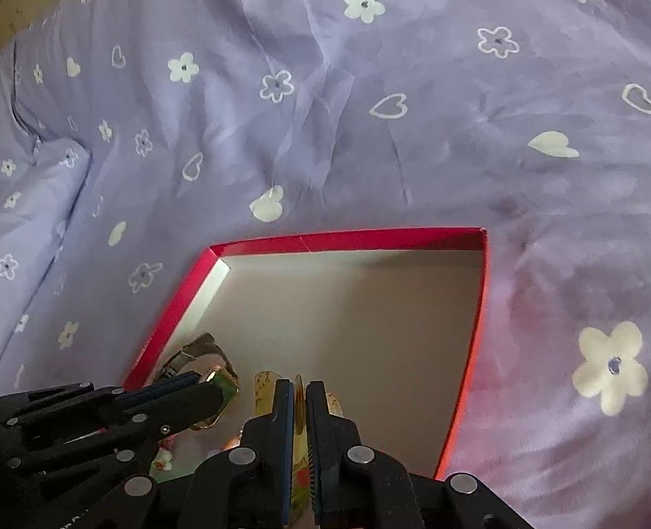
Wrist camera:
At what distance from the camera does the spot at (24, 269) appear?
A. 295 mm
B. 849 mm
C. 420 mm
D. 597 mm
C. 420 mm
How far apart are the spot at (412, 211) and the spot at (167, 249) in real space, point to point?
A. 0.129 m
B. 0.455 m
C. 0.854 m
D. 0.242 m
D. 0.242 m
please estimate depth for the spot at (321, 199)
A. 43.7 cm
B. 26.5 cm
B. 26.5 cm
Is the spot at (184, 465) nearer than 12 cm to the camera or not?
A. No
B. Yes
A. No
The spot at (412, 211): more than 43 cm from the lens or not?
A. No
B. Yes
A. No
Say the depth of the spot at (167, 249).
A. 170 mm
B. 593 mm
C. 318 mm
C. 318 mm
